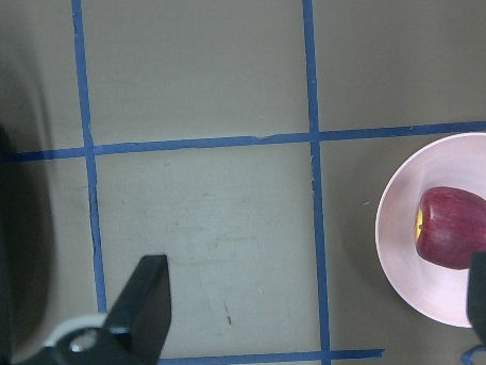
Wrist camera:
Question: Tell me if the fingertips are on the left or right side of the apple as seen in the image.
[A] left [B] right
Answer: A

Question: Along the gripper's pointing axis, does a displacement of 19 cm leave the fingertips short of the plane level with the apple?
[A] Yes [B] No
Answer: A

